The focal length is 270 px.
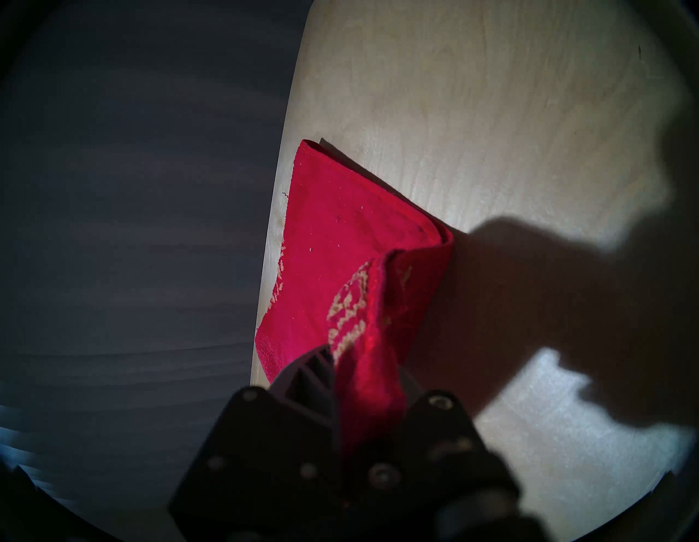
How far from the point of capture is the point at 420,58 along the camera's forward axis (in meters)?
0.164

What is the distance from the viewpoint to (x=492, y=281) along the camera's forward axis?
13.2 centimetres

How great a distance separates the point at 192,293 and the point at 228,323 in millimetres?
214

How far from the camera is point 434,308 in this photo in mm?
164

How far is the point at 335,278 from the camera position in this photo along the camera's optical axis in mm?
243

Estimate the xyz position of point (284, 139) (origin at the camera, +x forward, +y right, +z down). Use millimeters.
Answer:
(377, -89, -190)

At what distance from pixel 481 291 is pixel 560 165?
2.81 inches

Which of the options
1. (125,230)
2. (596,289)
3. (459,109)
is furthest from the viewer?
(125,230)

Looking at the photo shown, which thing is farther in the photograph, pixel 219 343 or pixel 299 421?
pixel 219 343

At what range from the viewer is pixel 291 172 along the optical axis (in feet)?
1.180

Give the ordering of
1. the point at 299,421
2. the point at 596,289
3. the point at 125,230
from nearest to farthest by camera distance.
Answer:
the point at 299,421
the point at 596,289
the point at 125,230

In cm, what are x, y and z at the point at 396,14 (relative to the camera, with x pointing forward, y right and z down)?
(18.0, 4.1, -20.5)

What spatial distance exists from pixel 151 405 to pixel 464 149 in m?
1.519

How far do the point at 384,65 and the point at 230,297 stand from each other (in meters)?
1.030

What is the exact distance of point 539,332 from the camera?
113 millimetres

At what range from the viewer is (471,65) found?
134 mm

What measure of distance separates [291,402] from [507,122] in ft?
0.513

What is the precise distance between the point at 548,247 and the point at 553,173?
0.110ft

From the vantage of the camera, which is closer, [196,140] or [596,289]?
[596,289]

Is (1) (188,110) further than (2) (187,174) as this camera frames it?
No

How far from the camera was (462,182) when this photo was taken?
14.5 cm

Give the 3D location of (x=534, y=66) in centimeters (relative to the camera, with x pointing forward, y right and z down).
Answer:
(10.4, 9.2, -9.9)

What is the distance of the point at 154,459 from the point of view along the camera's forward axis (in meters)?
1.240
